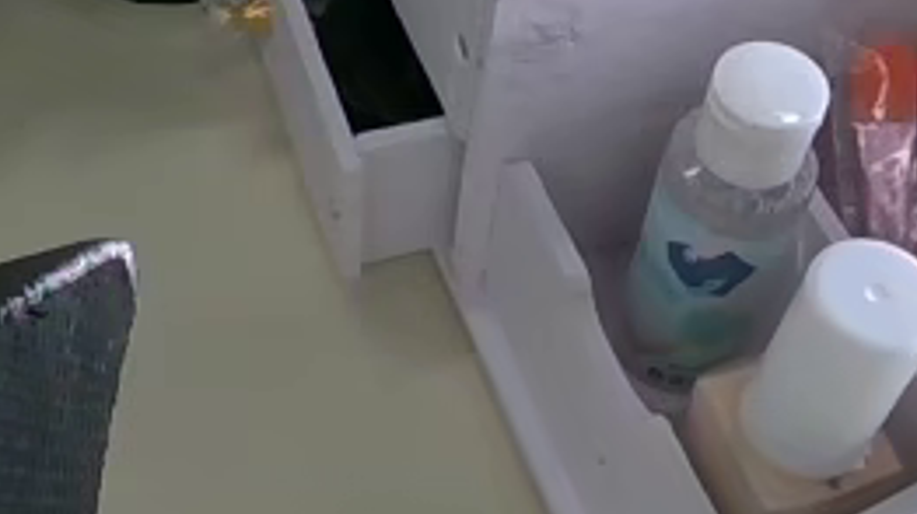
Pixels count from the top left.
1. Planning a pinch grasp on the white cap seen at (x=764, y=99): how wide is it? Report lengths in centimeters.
2.4cm.
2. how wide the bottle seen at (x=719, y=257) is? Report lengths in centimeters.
3.4cm.
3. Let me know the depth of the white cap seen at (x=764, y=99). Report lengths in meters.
0.284m.
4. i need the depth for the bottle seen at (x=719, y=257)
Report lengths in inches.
12.0in.
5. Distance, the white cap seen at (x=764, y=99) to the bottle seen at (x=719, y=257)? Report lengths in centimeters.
4.0cm.
